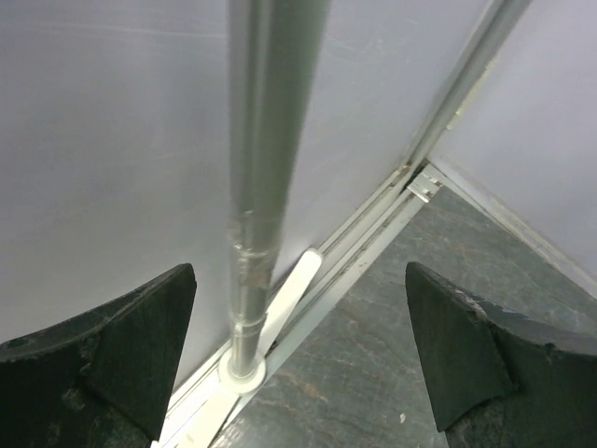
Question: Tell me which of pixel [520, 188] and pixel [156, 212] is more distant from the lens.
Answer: Pixel [520, 188].

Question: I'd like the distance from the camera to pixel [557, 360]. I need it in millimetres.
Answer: Approx. 60 mm.

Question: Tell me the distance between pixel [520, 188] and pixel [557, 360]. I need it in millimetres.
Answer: Approx. 552 mm.

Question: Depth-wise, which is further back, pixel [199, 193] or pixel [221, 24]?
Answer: Pixel [199, 193].

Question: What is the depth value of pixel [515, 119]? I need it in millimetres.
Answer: Approx. 478 mm.

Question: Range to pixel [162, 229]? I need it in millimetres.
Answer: Approx. 186 mm.

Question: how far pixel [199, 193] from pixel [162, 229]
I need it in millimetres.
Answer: Approx. 26 mm.

